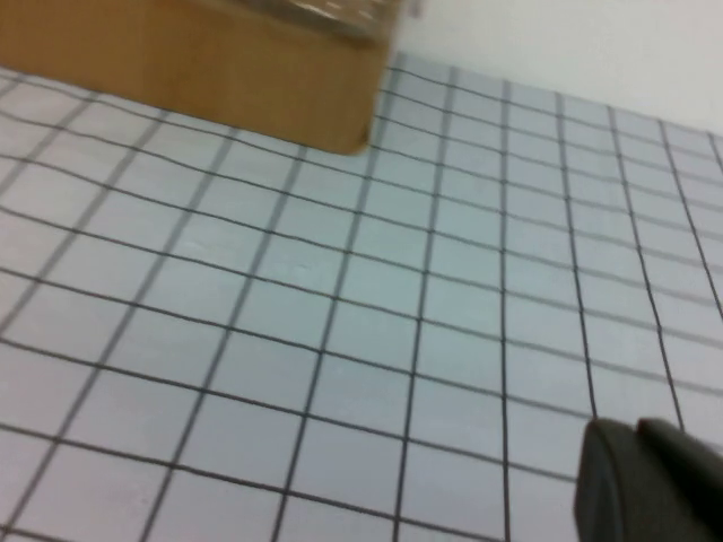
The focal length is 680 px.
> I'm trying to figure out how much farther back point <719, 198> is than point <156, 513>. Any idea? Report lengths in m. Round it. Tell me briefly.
0.28 m.
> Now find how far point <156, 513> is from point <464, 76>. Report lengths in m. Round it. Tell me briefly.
Roughly 0.46 m.
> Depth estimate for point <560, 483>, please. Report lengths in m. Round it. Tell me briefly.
It's 0.32 m away.
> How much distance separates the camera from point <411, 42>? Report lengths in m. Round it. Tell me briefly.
Its depth is about 0.60 m.
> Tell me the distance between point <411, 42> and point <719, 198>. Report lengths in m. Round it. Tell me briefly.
It comes to 0.28 m.
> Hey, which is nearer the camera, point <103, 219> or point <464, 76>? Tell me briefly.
Point <103, 219> is closest.
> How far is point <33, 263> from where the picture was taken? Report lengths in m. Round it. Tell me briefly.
The depth is 0.34 m.
